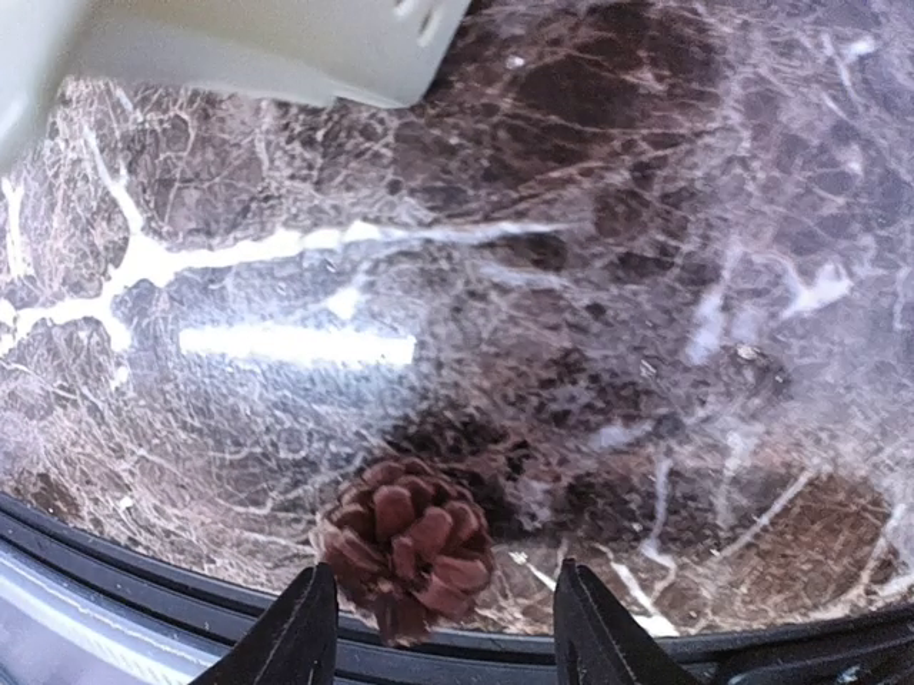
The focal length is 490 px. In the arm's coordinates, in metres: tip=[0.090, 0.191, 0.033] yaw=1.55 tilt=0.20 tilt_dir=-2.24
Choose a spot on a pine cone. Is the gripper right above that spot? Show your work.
Pine cone: pixel (407, 543)
Where the gripper would land: (445, 591)
Gap right in the picture ≈ -0.008 m
Gap up in the picture ≈ 0.011 m
Picture right, in the arm's axes = (cos(yaw), sin(yaw)) = (cos(1.55), sin(1.55)) = (0.021, 1.000)
Picture up, in the arm's axes = (-sin(yaw), cos(yaw)) = (-1.000, 0.021)
Move = gap right * picture right + gap up * picture up = -0.008 * (0.021, 1.000) + 0.011 * (-1.000, 0.021) = (-0.011, -0.008) m
Target = tip + move = (0.090, 0.191) + (-0.011, -0.008) = (0.079, 0.183) m
Length of the move = sqrt((-0.011)^2 + (-0.008)^2) = 0.014 m
Lined up (within 0.02 m)? 0.014 < 0.02, so yes
